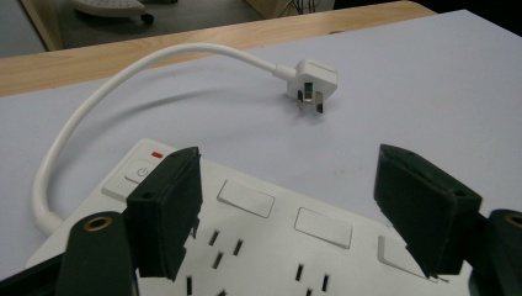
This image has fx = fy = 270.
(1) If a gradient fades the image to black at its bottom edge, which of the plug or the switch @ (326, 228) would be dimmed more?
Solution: the switch
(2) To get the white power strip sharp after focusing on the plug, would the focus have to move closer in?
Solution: yes
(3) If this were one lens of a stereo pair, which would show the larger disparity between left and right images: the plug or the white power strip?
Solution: the white power strip
